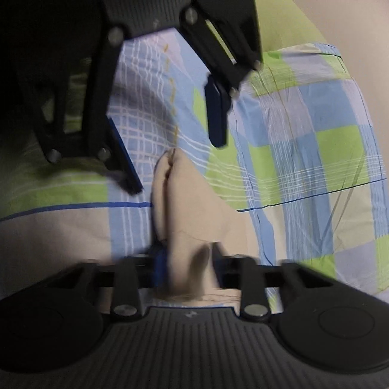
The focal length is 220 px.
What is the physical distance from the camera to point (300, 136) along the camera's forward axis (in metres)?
0.55

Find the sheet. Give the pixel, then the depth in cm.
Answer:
(316, 150), 52.8 cm

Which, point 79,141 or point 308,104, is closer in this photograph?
point 79,141

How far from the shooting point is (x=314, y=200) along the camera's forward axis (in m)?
0.53

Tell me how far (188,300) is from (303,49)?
0.77m

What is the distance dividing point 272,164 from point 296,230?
7.36 inches

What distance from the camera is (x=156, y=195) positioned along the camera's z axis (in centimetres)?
13.6

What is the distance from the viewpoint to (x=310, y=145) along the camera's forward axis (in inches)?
21.03

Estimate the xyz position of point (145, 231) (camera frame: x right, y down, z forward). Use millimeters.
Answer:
(-29, 22, 129)

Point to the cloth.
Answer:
[193,209]

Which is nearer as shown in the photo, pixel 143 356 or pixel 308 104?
pixel 143 356

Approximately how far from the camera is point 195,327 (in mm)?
51

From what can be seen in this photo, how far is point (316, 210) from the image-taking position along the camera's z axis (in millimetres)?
524

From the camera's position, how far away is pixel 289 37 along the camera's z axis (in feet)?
1.87

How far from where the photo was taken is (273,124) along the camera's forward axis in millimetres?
572

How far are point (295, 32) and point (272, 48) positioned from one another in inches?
5.07

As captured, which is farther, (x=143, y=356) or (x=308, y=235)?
(x=308, y=235)

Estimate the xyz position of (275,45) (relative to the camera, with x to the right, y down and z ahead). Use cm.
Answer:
(26.7, -49.6, 58.6)

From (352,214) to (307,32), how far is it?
2.052 ft
